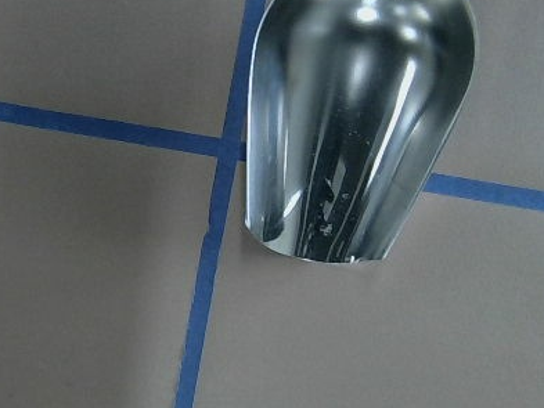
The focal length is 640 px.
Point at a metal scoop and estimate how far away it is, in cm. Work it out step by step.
Pixel: (355, 127)
Opposite edges: (250, 60), (467, 89)
Span in pixels = sqrt((467 - 250)**2 + (89 - 60)**2) = 219 px
Real span ~ 10.3 cm
Distance from the camera = focal length * real span / span in pixels = 640 * 10.3 / 219 = 30.1 cm
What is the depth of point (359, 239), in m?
0.314
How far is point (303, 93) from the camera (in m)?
0.304
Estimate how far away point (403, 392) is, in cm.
33.7
